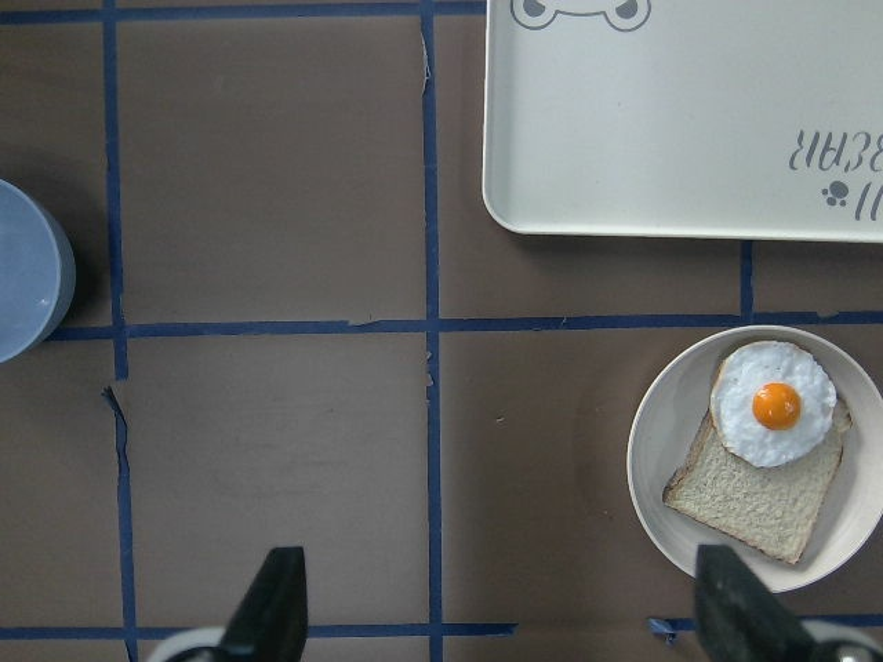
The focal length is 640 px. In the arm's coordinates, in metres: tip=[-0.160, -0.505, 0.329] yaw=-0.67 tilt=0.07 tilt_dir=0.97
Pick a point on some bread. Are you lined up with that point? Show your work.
Bread: at (762, 506)
Where the gripper would land: (464, 391)
Gap right in the image ≈ 0.222 m
Gap up in the image ≈ -0.086 m
Image right, in the arm's axes = (cos(yaw), sin(yaw)) = (cos(-0.67), sin(-0.67)) = (0.784, -0.621)
Image up, in the arm's axes = (-sin(yaw), cos(yaw)) = (0.621, 0.784)
Move = gap right × image right + gap up × image up = 0.222 × (0.784, -0.621) + (-0.086) × (0.621, 0.784) = (0.121, -0.205) m
New position = tip + move = (-0.160, -0.505) + (0.121, -0.205) = (-0.039, -0.710) m
Length of the move = √(0.121² + (-0.205)²) = 0.238 m
Lined up (within 0.02 m)? 0.238 ≥ 0.02, so no
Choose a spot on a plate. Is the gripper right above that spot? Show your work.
Plate: at (672, 407)
Where the gripper would land: (464, 391)
Gap right in the image ≈ 0.159 m
Gap up in the image ≈ -0.013 m
Image right, in the arm's axes = (cos(yaw), sin(yaw)) = (cos(-0.67), sin(-0.67)) = (0.784, -0.621)
Image up, in the arm's axes = (-sin(yaw), cos(yaw)) = (0.621, 0.784)
Move = gap right × image right + gap up × image up = 0.159 × (0.784, -0.621) + (-0.013) × (0.621, 0.784) = (0.117, -0.109) m
New position = tip + move = (-0.160, -0.505) + (0.117, -0.109) = (-0.043, -0.614) m
Length of the move = √(0.117² + (-0.109)²) = 0.160 m
Lined up (within 0.02 m)? 0.160 ≥ 0.02, so no
